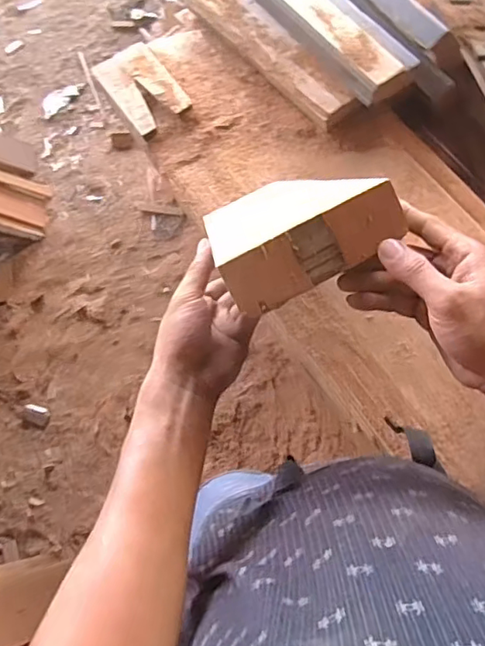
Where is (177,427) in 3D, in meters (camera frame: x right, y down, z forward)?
(-0.049, 0.080, 0.451)

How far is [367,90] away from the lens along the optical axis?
2.891 feet

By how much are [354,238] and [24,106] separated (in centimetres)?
180.6

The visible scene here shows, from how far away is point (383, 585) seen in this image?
292mm

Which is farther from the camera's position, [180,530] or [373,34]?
[373,34]

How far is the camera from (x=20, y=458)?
1602mm

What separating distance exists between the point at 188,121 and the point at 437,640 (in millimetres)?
967

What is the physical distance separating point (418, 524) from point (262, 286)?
0.19m

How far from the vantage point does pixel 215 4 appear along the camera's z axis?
1059mm

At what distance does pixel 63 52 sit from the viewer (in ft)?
6.34

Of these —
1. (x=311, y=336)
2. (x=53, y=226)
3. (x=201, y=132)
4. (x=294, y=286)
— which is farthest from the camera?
(x=53, y=226)

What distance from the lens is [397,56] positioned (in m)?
0.90

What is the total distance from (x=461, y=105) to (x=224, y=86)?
0.46 metres

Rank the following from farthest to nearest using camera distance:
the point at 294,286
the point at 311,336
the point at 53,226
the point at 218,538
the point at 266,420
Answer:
the point at 53,226
the point at 266,420
the point at 311,336
the point at 218,538
the point at 294,286

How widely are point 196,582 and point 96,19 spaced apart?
2016mm

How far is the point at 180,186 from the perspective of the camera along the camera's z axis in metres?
1.02

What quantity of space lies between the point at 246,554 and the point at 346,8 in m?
0.91

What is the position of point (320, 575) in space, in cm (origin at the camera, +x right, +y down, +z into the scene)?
(4.5, 13.9, 31.9)

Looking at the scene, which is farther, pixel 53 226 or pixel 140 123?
pixel 53 226

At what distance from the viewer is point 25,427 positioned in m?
1.62

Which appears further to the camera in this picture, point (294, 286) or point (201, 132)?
point (201, 132)

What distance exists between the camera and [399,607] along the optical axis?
275 mm

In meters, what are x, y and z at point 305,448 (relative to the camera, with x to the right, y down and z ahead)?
(0.174, 0.328, 1.492)
